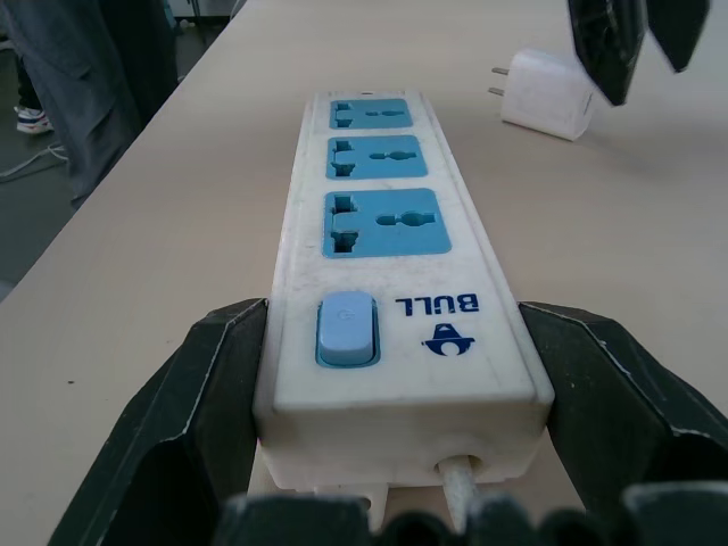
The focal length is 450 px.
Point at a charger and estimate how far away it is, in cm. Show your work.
Location: (547, 96)
Edges: (507, 81), (593, 107)
Span in pixels = √((593 − 507)² + (107 − 81)²) = 90 px
Actual span ≈ 4.7 cm
Depth = focal length × actual span ÷ span in pixels = 450 × 4.7 ÷ 90 = 23.5 cm
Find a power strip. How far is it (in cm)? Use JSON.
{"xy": [400, 366], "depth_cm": 8.1}
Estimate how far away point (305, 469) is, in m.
0.085
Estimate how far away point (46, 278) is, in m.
0.160
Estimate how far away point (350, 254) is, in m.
0.108
